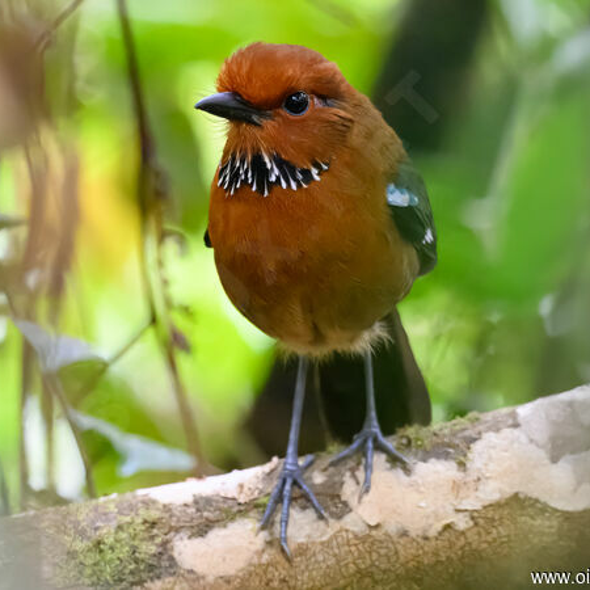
| Distance (the point at (432, 1), the bird at pixel (317, 231)) | 11 cm. |
| depth to the bird | 40 cm. |
| the point at (273, 243) to the point at (58, 129) straight line | 10 cm. |
| the point at (485, 446) camera distance | 41 cm. |
| depth of the point at (58, 129) | 43 cm. |
| the point at (273, 243) observed depth | 40 cm. |
